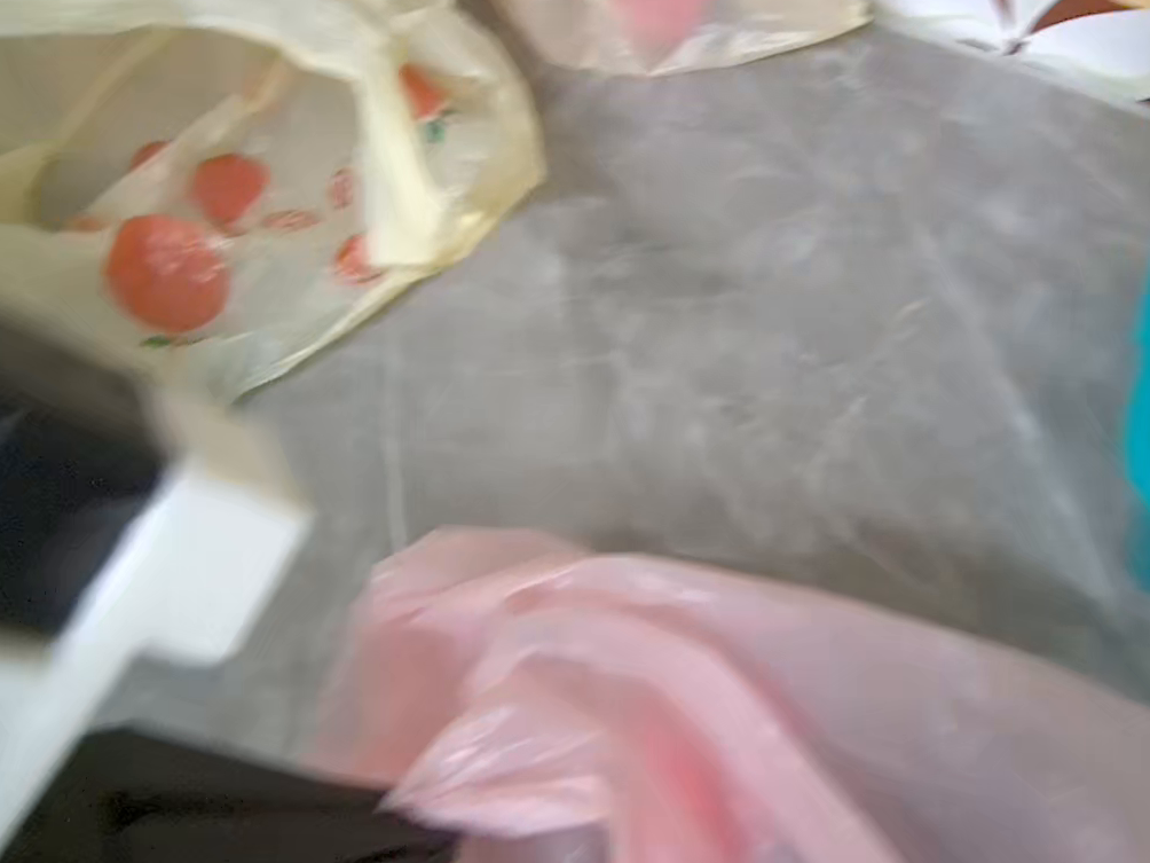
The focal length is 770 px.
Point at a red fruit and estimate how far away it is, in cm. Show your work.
Pixel: (167, 279)
Edges: (149, 326), (187, 222)
Size in the image = sqrt((187 - 149)^2 + (326 - 222)^2) = 111 px
Real size ≈ 5.6 cm
Depth = focal length * real size / size in the image = 770 * 5.6 / 111 = 38.8 cm
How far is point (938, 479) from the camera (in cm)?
34.8
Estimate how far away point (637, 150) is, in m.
0.455
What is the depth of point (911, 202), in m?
0.418
